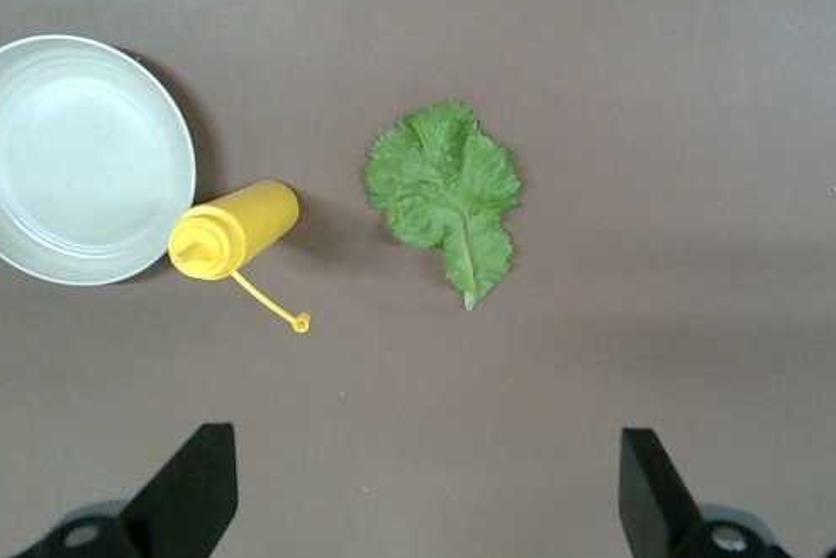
Q: To slide the yellow squeeze bottle located at (226, 231) away from the lettuce leaf, which way should I push it, left or right, from the camera's view?
a: right
b: left
A: b: left
Q: Turn the photo upside down with a half-turn. Is the lettuce leaf then to the right or left of the yellow squeeze bottle located at (226, 231)?
a: left
b: right
A: a: left
